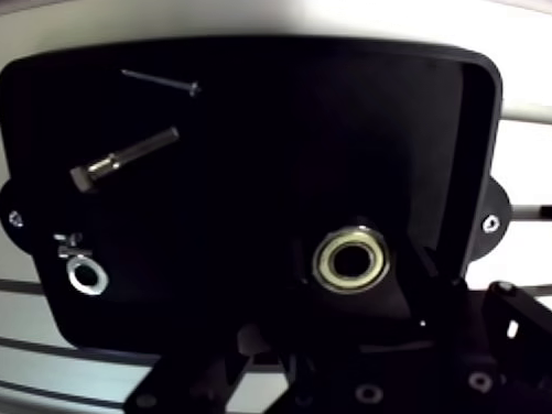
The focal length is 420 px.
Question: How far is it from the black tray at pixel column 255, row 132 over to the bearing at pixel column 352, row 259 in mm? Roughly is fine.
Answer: 68

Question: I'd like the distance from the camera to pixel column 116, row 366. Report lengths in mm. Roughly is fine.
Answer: 232

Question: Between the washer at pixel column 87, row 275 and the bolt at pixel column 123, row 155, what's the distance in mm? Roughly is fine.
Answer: 73

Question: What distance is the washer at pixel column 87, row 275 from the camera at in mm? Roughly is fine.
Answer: 192

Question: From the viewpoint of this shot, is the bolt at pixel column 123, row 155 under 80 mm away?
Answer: No.

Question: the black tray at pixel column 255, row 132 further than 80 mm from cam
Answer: Yes.

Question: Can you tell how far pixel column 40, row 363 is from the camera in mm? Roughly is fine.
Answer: 237

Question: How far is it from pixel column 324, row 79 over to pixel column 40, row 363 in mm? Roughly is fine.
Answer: 247

